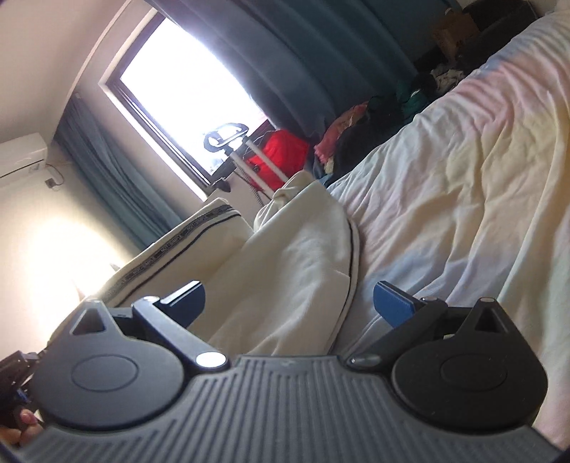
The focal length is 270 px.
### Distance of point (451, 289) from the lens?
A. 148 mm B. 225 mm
B

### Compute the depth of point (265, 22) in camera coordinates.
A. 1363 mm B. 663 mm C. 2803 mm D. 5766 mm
A

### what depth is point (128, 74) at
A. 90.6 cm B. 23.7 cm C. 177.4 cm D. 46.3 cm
C

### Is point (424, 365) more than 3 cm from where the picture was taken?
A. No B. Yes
B

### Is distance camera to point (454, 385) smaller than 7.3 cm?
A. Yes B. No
A

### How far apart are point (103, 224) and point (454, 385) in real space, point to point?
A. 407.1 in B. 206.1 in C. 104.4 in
C

